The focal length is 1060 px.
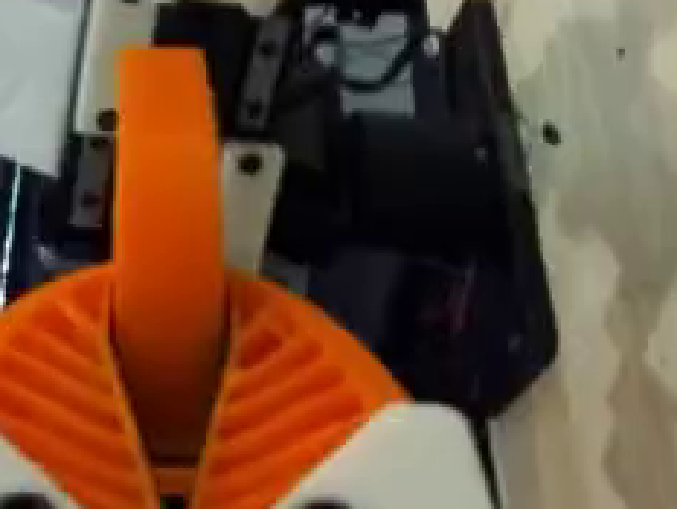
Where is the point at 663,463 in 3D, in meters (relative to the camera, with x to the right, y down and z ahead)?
(0.100, 0.066, 0.360)

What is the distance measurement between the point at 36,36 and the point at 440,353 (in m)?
0.267

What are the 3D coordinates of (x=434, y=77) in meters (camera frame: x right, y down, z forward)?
(0.048, -0.094, 0.577)

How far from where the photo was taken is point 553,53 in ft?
1.522

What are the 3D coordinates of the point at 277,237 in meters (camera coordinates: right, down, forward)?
(-0.027, -0.007, 0.455)

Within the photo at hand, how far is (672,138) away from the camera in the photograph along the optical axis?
375mm

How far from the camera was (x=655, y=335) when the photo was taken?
37.1 cm

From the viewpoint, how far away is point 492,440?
481 mm

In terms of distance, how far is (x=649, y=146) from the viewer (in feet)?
1.274

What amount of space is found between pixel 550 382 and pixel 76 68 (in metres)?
0.224

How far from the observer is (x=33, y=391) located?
159 mm

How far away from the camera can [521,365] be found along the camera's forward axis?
43.8cm

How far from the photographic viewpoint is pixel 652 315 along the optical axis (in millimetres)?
375

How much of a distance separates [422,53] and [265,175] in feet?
0.947

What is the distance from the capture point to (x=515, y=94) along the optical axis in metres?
0.497

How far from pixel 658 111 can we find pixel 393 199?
118 mm
